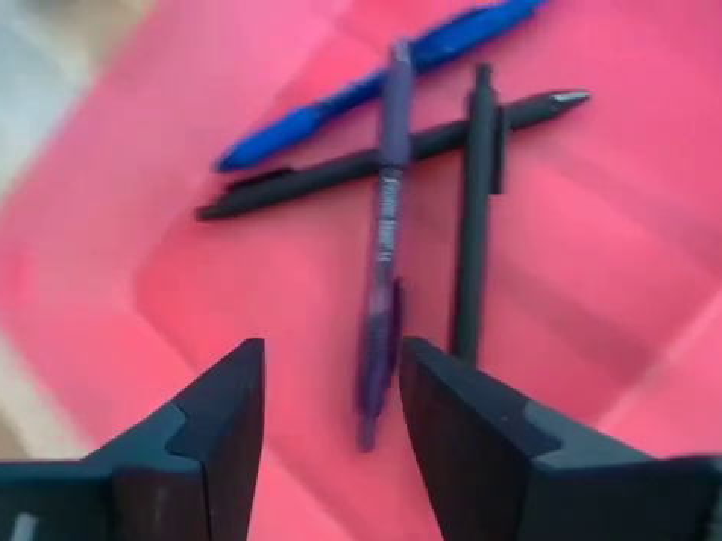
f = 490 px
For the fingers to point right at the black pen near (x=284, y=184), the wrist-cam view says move up.
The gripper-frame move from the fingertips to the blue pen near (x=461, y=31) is 48 millimeters right, 75 millimeters up and 92 millimeters forward.
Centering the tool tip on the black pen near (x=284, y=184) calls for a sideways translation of 13 millimeters left.
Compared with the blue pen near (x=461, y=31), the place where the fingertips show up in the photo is lower.
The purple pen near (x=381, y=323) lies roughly 57 millimeters from the fingertips.
